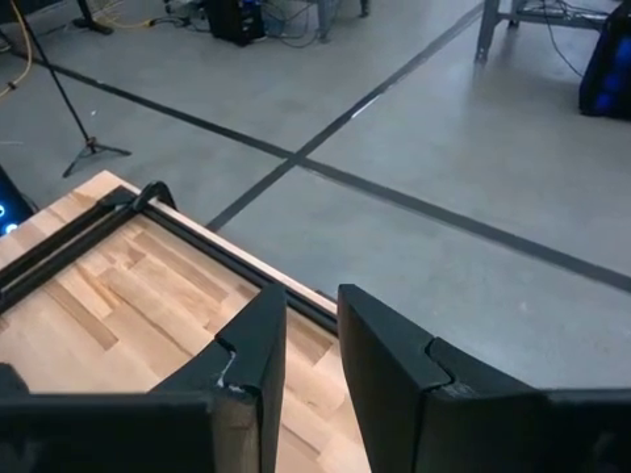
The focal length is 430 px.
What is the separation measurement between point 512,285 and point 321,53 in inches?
93.61

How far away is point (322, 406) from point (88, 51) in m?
4.384

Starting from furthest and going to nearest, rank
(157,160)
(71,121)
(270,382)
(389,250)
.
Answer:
(71,121), (157,160), (389,250), (270,382)

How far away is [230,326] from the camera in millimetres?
79

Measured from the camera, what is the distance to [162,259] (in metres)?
0.694

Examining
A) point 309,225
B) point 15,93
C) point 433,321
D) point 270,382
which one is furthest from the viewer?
point 15,93

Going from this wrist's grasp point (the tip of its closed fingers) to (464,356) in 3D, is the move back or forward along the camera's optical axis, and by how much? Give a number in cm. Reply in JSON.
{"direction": "back", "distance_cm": 3.8}

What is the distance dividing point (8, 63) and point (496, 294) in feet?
15.073

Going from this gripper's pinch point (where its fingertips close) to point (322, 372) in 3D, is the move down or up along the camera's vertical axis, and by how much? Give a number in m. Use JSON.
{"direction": "down", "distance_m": 0.151}

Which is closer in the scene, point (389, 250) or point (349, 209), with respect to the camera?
point (389, 250)

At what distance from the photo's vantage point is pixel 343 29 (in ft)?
11.775

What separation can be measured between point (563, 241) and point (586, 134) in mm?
838

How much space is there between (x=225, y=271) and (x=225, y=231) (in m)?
1.361

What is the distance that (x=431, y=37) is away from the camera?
130.66 inches

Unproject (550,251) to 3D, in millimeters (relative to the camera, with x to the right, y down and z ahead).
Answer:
(935, 61, 1792)

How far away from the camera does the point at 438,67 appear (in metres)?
2.974

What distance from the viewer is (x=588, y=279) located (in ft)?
5.545

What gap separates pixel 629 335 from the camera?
4.979 feet

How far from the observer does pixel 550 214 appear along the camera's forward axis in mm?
1939

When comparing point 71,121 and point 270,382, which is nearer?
point 270,382

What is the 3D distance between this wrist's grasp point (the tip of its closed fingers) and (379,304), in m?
0.020

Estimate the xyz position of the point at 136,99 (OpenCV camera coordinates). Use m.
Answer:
(-1.334, -1.021, 3.073)

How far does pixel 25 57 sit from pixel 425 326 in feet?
14.617

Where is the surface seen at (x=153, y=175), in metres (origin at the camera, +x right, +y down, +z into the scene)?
(-0.924, -0.347, 2.366)

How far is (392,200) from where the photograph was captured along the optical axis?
6.785 feet

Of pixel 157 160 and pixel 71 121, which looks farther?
pixel 71 121

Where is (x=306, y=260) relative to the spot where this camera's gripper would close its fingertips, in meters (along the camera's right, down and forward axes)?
(-0.042, 0.085, 1.725)
